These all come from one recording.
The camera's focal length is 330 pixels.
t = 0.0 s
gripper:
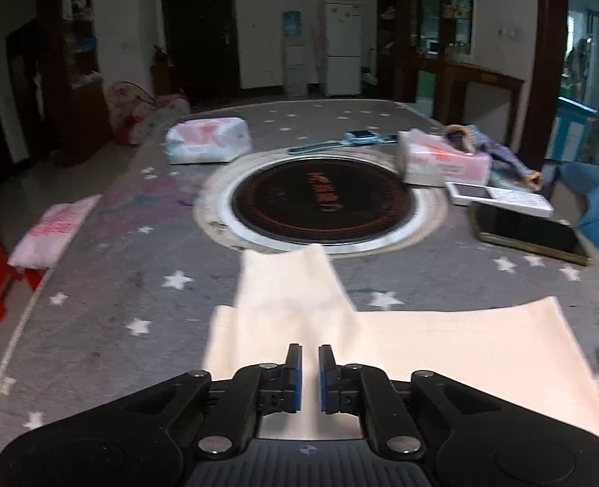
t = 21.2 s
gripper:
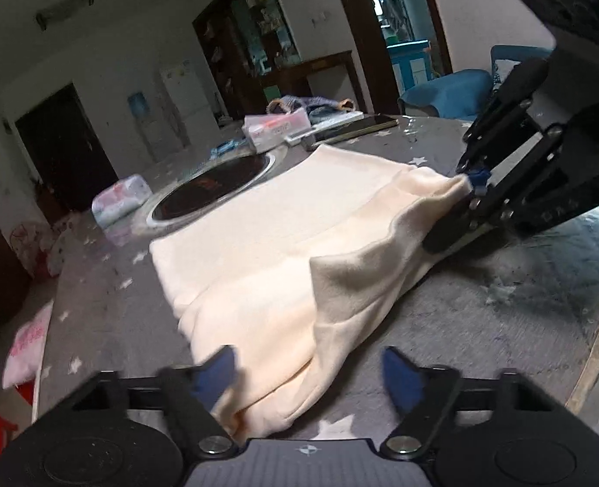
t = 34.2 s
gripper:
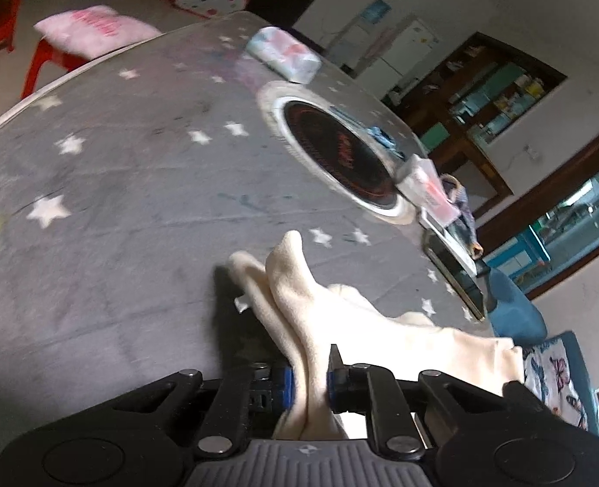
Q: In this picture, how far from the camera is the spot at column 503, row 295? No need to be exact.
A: 121 cm
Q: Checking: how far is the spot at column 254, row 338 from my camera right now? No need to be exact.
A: 19 cm
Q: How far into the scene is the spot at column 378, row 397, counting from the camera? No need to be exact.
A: 8 cm
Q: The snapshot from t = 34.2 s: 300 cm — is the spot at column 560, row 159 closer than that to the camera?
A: yes
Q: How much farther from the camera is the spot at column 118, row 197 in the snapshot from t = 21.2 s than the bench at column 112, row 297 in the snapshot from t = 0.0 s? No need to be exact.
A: 34 cm
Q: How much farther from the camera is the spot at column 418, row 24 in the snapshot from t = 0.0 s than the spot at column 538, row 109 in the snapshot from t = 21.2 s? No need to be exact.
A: 321 cm
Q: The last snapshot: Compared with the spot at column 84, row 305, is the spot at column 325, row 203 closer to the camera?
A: no
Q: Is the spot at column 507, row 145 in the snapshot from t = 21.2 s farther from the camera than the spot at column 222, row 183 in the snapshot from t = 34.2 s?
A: no
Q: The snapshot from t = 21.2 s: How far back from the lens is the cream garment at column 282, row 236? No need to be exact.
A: 30 cm
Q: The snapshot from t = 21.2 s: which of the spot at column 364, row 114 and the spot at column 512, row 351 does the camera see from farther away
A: the spot at column 364, row 114
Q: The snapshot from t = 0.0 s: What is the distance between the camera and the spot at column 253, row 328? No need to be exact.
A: 22 cm
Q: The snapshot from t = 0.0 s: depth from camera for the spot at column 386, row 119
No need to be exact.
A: 70 cm
